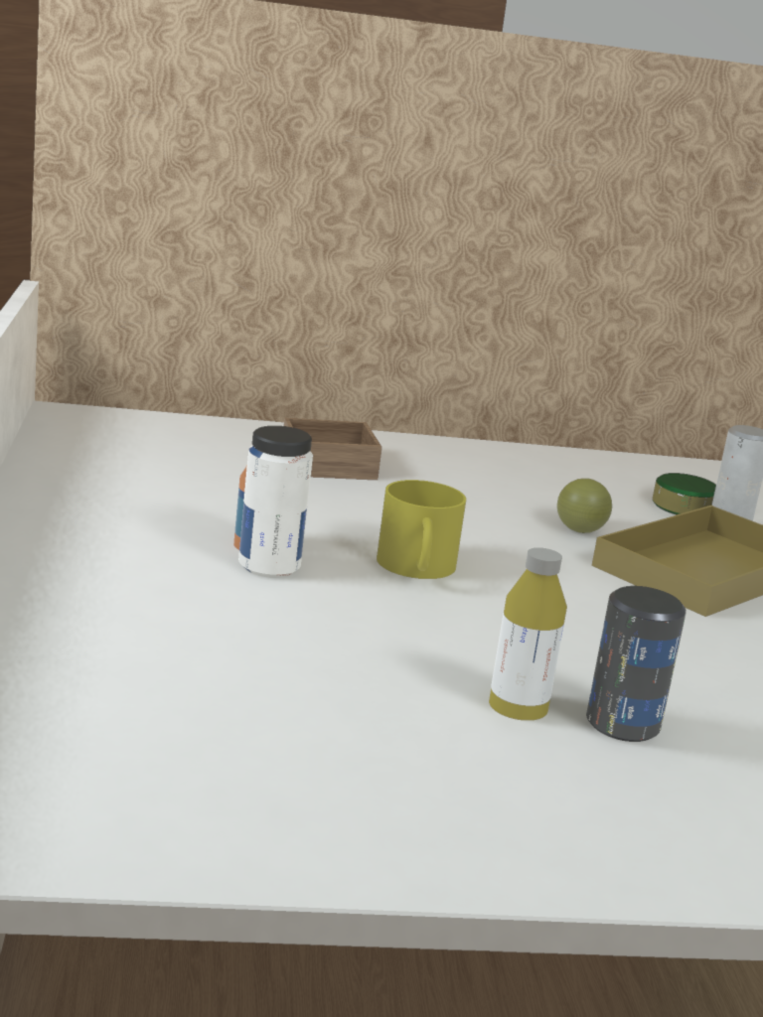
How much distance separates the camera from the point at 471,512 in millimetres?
1677

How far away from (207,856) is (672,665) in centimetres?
44.0

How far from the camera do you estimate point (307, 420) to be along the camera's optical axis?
5.922 ft

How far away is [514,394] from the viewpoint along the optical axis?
203.9cm

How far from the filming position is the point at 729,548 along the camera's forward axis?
1660mm

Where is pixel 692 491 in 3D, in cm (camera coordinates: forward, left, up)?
(175.3, -40.1, 2.2)

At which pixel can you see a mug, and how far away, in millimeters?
(420, 528), 1441 millimeters

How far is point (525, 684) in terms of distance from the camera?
3.863 feet

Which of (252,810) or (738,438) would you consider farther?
(738,438)

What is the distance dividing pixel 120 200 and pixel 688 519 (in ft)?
2.904

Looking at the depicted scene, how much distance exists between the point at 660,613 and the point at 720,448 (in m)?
1.024

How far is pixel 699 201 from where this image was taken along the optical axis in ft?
6.442

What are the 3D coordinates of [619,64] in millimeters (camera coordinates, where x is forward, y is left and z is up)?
(1885, -329, 615)

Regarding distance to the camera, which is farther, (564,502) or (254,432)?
(564,502)

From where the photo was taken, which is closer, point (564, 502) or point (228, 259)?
point (564, 502)

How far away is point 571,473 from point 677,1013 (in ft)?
2.839

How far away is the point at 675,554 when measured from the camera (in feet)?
5.306

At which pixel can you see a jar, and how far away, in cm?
[275, 501], 138.1 cm

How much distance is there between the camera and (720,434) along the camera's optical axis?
2095 mm
